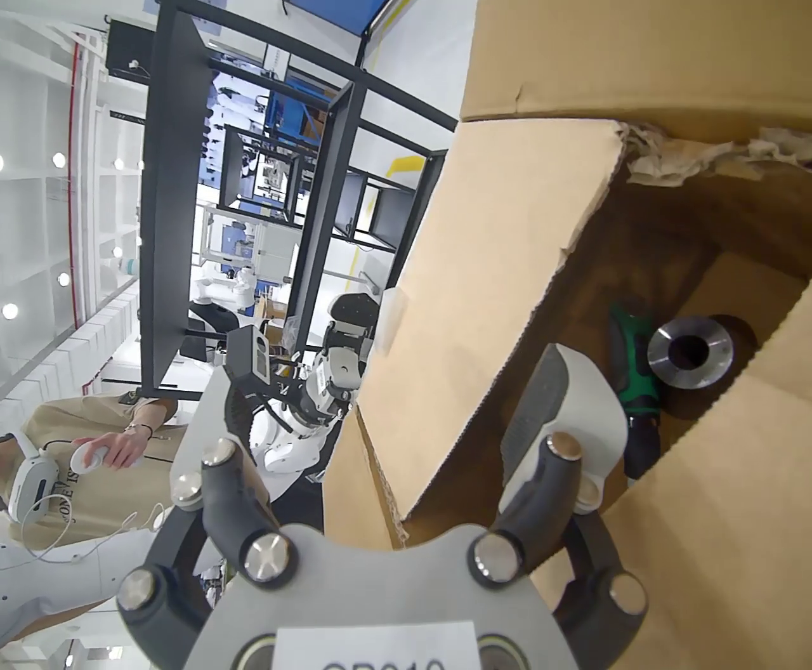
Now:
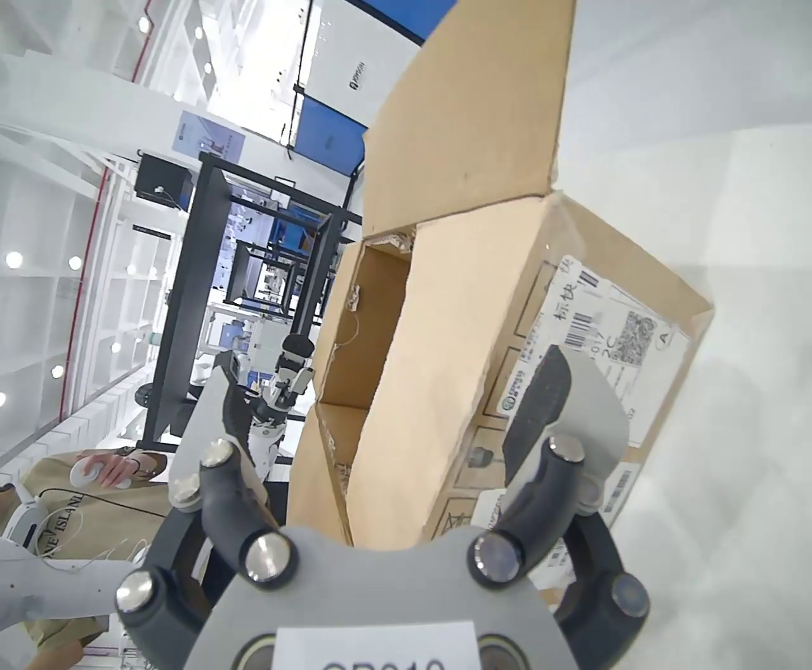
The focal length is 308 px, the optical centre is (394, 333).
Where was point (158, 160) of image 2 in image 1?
[129, 26]
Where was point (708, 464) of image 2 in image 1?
out of view
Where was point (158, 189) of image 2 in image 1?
[133, 64]
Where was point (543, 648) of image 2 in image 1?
on the gripper
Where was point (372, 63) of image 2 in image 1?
out of view
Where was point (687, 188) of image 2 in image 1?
out of view
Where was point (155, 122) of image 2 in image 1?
out of view
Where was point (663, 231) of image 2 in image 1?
out of view
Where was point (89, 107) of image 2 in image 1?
out of view
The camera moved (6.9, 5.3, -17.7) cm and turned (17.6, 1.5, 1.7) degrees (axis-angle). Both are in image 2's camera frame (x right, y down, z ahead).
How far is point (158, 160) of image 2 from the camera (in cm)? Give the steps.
Match in image 1: (129, 26)
Lens distortion: too large to triangulate
Estimated depth ~ 296.7 cm
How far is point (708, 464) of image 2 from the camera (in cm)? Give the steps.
Match in image 1: out of view, so can't triangulate
Estimated depth ~ 16.6 cm
